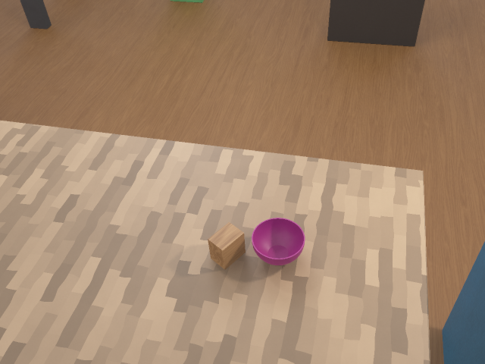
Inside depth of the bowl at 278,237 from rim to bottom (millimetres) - 43 mm
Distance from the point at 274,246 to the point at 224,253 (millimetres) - 104 mm
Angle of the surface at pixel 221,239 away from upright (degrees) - 90°
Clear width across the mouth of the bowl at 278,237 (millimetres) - 86 mm
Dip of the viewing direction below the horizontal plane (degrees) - 44°
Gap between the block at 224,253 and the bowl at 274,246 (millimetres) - 13 mm
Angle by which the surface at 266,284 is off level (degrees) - 0°
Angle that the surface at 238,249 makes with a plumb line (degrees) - 0°
